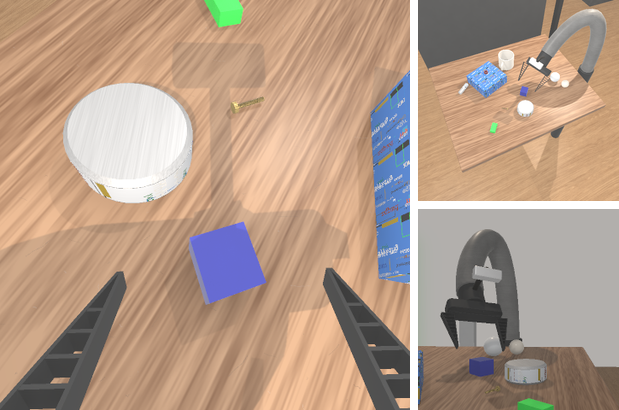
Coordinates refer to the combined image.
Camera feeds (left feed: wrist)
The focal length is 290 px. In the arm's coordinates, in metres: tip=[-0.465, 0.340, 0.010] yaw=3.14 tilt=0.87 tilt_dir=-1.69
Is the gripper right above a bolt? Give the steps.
Bolt: at (236, 107)
Spot straight below the gripper: (221, 281)
Gap right in the image ~ 0.018 m
Gap up in the image ~ 0.147 m
Image right, in the arm's axes = (cos(yaw), sin(yaw)) = (cos(3.14), sin(3.14)) = (-1.000, 0.002)
Image up, in the arm's axes = (-sin(yaw), cos(yaw)) = (-0.002, -1.000)
Move = gap right * image right + gap up * image up = 0.018 * (-1.000, 0.002) + 0.147 * (-0.002, -1.000) = (-0.018, -0.147) m
Target = tip + move = (-0.465, 0.340) + (-0.018, -0.147) = (-0.483, 0.193) m
Length of the move = sqrt((-0.018)**2 + (-0.147)**2) = 0.148 m
Lined up (within 0.02 m)? 0.148 >= 0.02, so no
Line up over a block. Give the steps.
Block: at (224, 262)
Spot straight below the gripper: (221, 281)
Gap right in the image ~ 0.002 m
Gap up in the image ~ 0.011 m
Image right, in the arm's axes = (cos(yaw), sin(yaw)) = (cos(3.14), sin(3.14)) = (-1.000, 0.002)
Image up, in the arm's axes = (-sin(yaw), cos(yaw)) = (-0.002, -1.000)
Move = gap right * image right + gap up * image up = 0.002 * (-1.000, 0.002) + 0.011 * (-0.002, -1.000) = (-0.002, -0.011) m
Target = tip + move = (-0.465, 0.340) + (-0.002, -0.011) = (-0.467, 0.329) m
Length of the move = sqrt((-0.002)**2 + (-0.011)**2) = 0.011 m
Lined up to begin with (within 0.02 m)? 0.011 < 0.02, so yes
